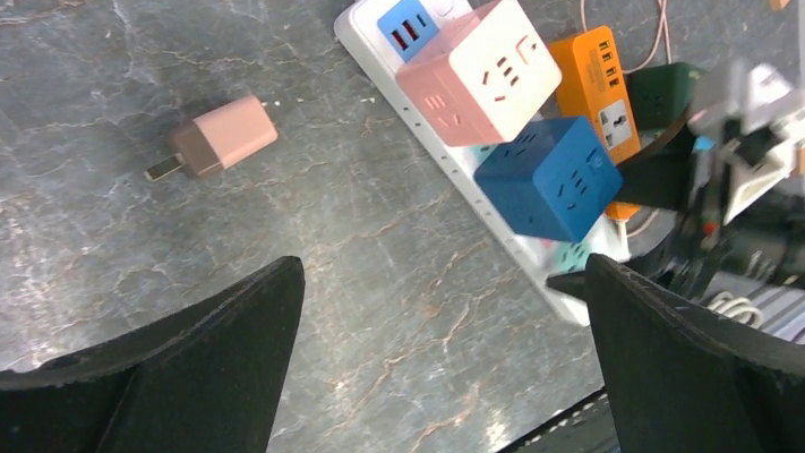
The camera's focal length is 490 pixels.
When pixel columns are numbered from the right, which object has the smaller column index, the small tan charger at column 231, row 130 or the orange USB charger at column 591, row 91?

The orange USB charger

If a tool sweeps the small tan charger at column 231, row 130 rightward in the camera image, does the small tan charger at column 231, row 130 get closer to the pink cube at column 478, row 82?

Yes

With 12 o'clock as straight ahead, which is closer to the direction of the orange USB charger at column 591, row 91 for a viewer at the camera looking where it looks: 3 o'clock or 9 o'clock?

3 o'clock

